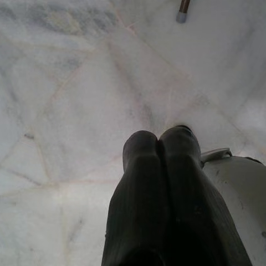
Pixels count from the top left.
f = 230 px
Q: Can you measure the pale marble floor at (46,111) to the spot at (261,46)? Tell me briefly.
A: 60.8cm or so.
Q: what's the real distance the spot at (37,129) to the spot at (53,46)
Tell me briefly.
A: Best guess: 24.2cm.
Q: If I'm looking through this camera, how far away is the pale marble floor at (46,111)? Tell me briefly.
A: 67.8cm.
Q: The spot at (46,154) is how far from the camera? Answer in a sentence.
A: The depth is 69.0cm.
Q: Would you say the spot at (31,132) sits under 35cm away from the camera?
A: no
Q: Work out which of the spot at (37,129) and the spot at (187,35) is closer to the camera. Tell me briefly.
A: Looks like the spot at (187,35).
